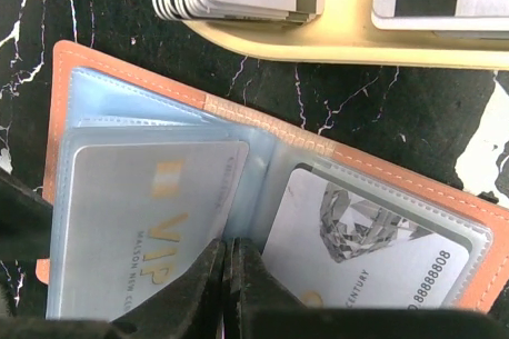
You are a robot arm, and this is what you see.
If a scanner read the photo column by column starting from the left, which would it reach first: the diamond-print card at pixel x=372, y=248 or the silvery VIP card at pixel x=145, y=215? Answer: the silvery VIP card
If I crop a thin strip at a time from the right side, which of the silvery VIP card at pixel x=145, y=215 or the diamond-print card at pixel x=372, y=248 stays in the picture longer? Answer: the silvery VIP card
